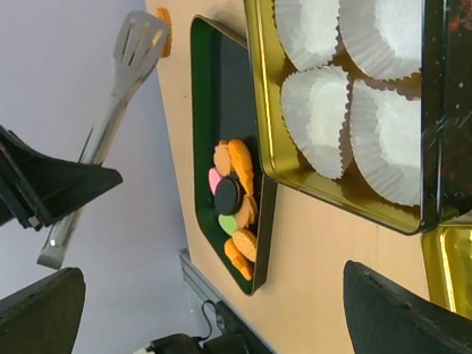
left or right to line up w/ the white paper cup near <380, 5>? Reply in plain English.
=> Right, judging by the image.
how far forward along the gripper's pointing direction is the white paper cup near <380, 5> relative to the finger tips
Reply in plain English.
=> That'd be 19.0 cm.
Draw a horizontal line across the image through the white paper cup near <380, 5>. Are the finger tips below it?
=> Yes.
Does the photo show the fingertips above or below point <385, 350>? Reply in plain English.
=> In the photo, the fingertips are above point <385, 350>.
